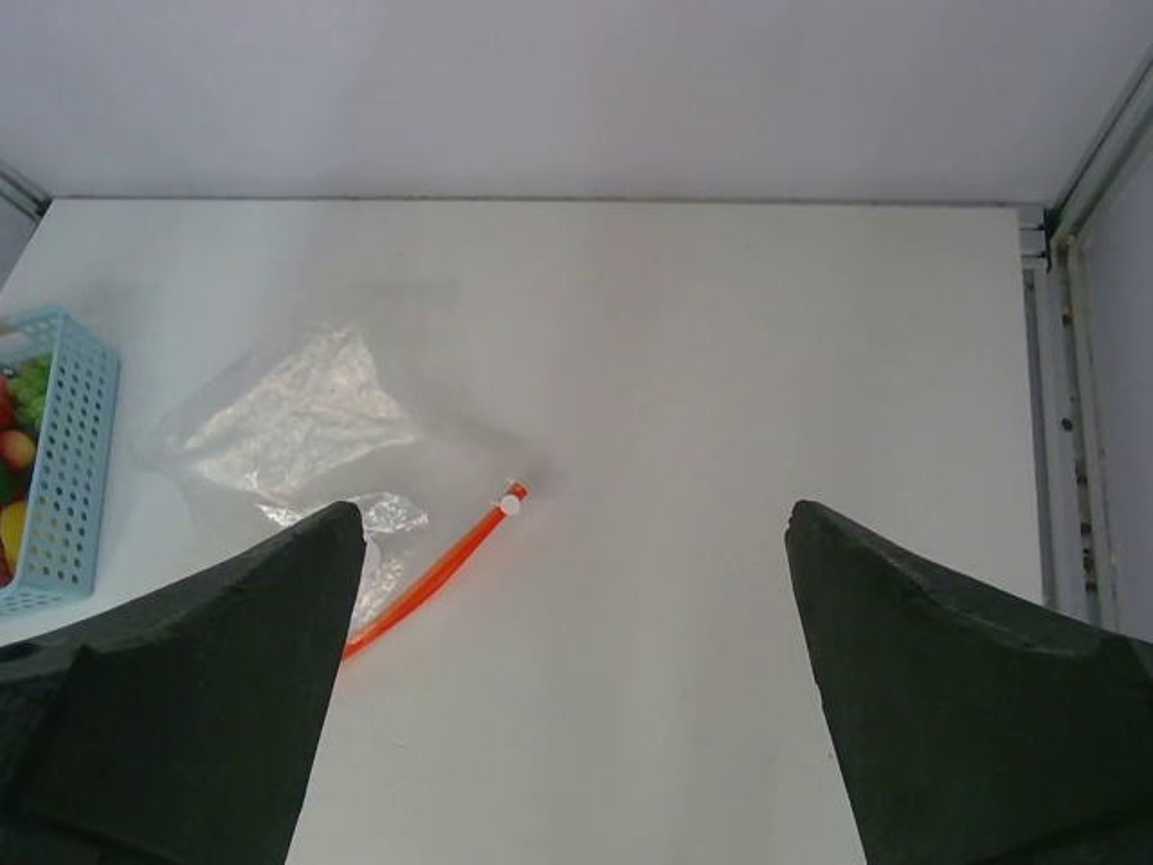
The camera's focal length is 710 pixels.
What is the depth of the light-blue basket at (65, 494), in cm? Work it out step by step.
Real span ≈ 28.4 cm
Edge pixels: (59, 307), (59, 602)
Span in pixels = 602 - 307 = 295 px
Depth = focal length × real span / span in pixels = 710 × 28.4 / 295 = 68.4 cm
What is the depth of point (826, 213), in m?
0.661
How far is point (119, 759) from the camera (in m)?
0.069
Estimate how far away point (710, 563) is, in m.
0.548
